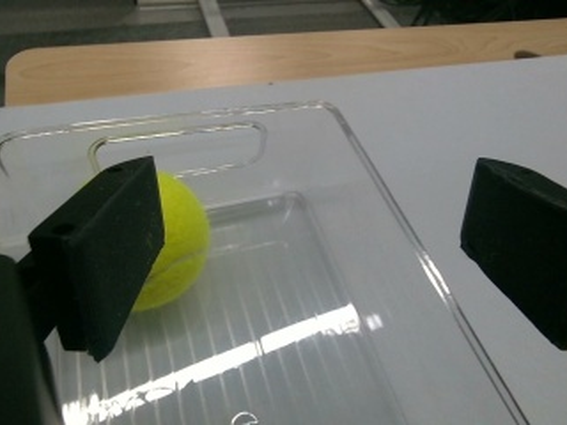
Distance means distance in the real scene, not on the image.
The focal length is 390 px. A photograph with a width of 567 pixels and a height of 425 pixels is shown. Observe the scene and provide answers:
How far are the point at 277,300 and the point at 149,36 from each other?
60.11 inches

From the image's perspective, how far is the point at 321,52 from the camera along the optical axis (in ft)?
1.31

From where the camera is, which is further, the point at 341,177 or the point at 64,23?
the point at 64,23

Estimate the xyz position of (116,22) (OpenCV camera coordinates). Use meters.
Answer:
(-0.643, -0.733, 1.477)

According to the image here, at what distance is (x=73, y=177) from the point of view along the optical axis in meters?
0.19

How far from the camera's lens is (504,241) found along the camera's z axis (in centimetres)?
8.6

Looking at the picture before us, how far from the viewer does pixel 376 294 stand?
22.3 centimetres

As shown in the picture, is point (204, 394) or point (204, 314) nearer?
point (204, 394)

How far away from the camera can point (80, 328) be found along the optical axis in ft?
0.24

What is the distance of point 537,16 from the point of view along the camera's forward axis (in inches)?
53.06

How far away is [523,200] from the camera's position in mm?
80

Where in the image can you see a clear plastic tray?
(374,266)

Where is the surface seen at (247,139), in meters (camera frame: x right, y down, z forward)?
(-0.026, -0.053, 0.279)

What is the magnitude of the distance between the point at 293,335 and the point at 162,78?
0.833 ft

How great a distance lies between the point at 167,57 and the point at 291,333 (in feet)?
0.92

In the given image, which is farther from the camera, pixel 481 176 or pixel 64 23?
pixel 64 23

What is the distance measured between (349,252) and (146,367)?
12.9cm

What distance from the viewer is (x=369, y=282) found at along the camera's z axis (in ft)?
0.74
